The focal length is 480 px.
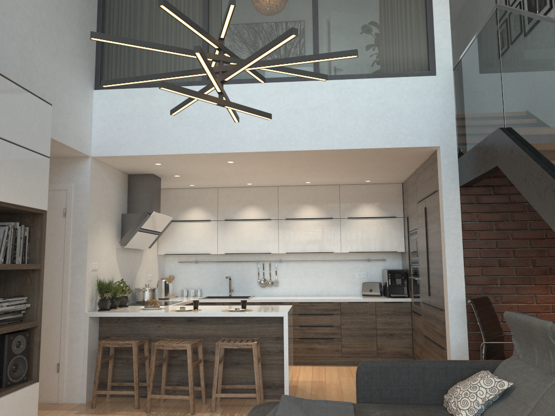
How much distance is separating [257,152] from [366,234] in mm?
2492

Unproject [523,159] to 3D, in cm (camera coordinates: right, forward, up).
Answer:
(159, 310, 31)

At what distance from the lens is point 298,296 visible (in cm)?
677

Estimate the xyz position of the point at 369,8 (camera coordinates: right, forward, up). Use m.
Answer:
(0.93, 4.85, 2.01)

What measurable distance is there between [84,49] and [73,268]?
218 cm

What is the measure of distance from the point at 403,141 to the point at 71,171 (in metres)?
3.31

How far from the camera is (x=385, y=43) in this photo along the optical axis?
4.79 metres

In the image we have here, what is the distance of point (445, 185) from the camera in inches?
178

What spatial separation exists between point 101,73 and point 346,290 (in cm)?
423

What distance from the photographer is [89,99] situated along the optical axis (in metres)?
4.86

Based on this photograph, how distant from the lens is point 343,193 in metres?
6.69

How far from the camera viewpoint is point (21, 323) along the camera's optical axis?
321 cm

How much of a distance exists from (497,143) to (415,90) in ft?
4.37

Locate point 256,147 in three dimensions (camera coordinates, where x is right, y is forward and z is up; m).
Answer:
(-0.21, 4.73, 0.60)

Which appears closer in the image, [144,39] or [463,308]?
[463,308]

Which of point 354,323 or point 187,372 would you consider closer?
point 187,372

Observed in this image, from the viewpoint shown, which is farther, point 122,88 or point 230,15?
point 122,88

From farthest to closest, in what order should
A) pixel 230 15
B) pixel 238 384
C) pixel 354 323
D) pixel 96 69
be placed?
pixel 354 323 → pixel 96 69 → pixel 238 384 → pixel 230 15

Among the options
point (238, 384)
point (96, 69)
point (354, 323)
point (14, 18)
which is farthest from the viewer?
point (354, 323)

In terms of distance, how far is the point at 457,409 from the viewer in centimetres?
277

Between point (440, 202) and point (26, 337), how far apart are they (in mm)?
3641

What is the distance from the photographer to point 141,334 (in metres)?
4.83

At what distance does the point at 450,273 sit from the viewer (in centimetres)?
443
